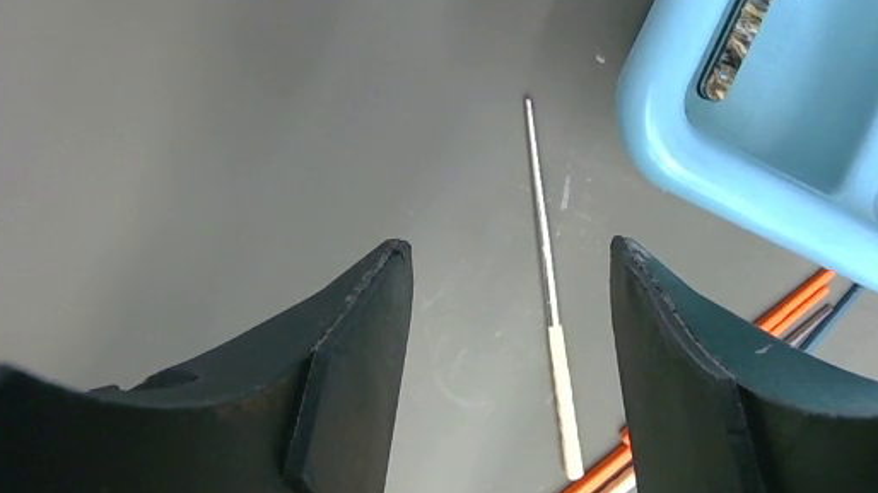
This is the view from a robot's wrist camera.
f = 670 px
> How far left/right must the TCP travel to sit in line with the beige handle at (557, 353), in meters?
Estimate: 0.023 meters to the right.
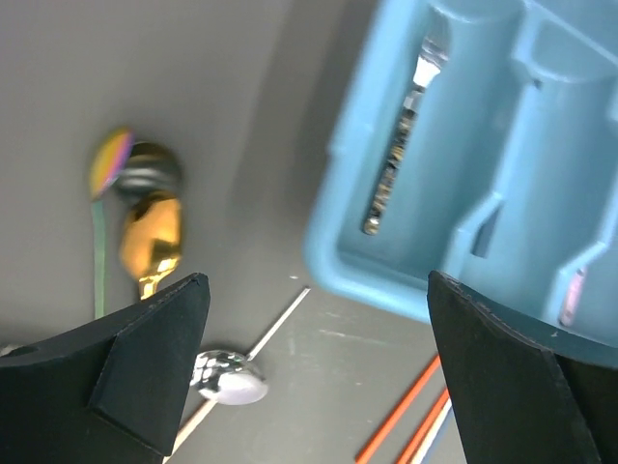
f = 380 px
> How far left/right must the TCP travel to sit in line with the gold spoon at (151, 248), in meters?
Estimate: 0.120 meters to the left.
